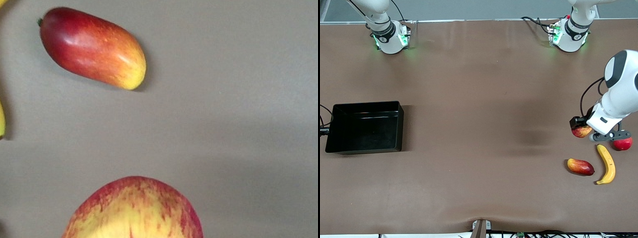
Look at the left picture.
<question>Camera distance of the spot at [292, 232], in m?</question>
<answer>about 0.401 metres</answer>
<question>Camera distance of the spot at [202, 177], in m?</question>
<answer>about 0.395 metres</answer>
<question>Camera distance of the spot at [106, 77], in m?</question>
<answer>about 0.346 metres</answer>
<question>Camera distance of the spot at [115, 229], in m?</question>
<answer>about 0.118 metres</answer>
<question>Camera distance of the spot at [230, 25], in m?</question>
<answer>about 0.383 metres</answer>
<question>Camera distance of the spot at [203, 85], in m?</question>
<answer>about 0.387 metres</answer>
